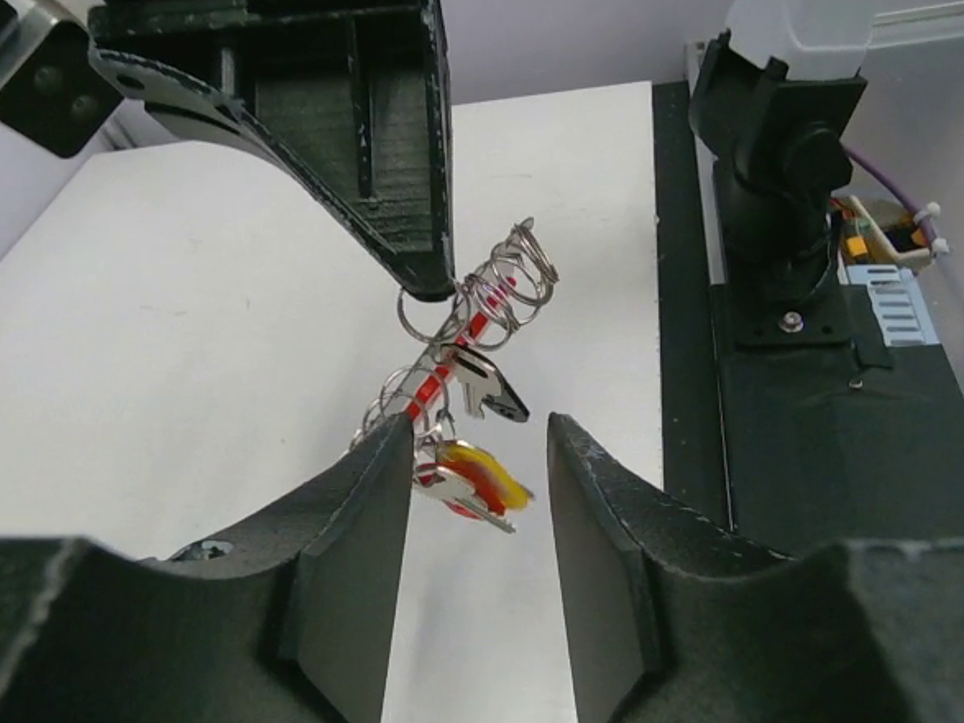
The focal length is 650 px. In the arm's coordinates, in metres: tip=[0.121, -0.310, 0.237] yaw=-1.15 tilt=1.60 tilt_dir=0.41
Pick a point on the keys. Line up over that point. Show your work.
Keys: at (468, 477)
Going straight down, the gripper lands at: (584, 681)
Offset right in the image ≈ -0.017 m
Offset up in the image ≈ 0.023 m
Image right, in the arm's axes = (cos(yaw), sin(yaw)) = (cos(-1.15), sin(-1.15)) = (0.408, -0.913)
Image up, in the arm's axes = (-sin(yaw), cos(yaw)) = (0.913, 0.408)
Move = offset right × image right + offset up × image up = -0.017 × (0.408, -0.913) + 0.023 × (0.913, 0.408) = (0.014, 0.025) m
Target = tip + move = (0.121, -0.310) + (0.014, 0.025) = (0.135, -0.285) m
Length of the move = √(0.014² + 0.025²) = 0.029 m
Lined up before moving (within 0.02 m)? 0.029 ≥ 0.02, so no
